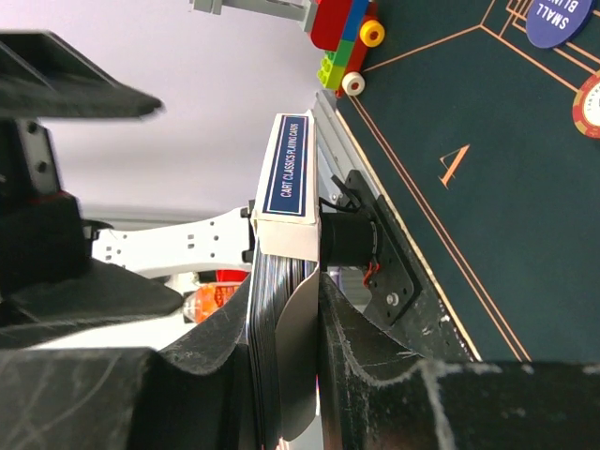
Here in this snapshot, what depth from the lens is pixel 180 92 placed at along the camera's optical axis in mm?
611

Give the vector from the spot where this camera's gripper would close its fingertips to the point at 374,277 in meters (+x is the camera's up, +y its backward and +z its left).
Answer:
(-0.033, -0.324, -0.090)

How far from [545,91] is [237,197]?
580 mm

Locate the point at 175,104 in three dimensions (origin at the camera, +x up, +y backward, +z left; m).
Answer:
(0.185, -0.622, 0.191)

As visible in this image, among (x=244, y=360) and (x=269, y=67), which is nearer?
(x=244, y=360)

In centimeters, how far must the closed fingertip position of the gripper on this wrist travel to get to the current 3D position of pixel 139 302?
8.7

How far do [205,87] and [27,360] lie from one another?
634 millimetres

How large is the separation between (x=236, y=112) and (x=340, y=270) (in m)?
0.316

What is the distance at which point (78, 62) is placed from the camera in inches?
6.66

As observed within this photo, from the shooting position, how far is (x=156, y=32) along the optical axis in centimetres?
54.5

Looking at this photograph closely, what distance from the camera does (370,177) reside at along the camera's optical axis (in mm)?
504

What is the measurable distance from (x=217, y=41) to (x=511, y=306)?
49.8 centimetres

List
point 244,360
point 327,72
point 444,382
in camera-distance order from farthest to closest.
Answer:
point 327,72 > point 244,360 > point 444,382

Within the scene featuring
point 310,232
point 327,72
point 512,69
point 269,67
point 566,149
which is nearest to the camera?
point 310,232

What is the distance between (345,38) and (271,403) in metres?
0.477

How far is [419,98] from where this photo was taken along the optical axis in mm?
417

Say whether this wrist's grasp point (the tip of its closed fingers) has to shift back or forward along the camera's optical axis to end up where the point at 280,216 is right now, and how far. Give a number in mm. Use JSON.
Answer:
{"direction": "back", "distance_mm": 38}

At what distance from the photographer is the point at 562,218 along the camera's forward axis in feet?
0.876

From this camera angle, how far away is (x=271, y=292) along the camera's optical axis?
10.4 centimetres

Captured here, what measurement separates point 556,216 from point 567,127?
58 millimetres

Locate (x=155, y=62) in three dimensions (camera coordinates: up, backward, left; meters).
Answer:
(0.230, -0.572, 0.205)

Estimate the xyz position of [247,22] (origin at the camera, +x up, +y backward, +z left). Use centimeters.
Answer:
(27.9, -56.2, 7.3)

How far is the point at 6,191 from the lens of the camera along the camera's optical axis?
0.656 feet

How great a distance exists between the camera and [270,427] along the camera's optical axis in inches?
3.89

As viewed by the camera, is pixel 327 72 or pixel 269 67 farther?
pixel 269 67

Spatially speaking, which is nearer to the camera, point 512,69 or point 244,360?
point 244,360

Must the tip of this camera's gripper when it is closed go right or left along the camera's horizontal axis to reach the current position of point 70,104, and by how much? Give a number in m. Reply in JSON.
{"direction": "left", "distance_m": 0.078}
